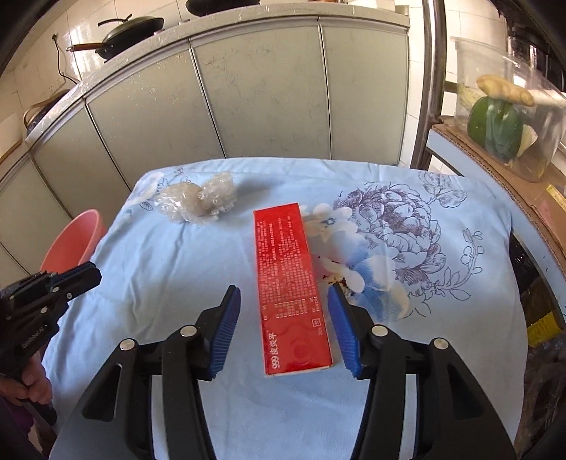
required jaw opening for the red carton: 0.039 m
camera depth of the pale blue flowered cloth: 0.171 m
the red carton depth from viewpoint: 0.124 m
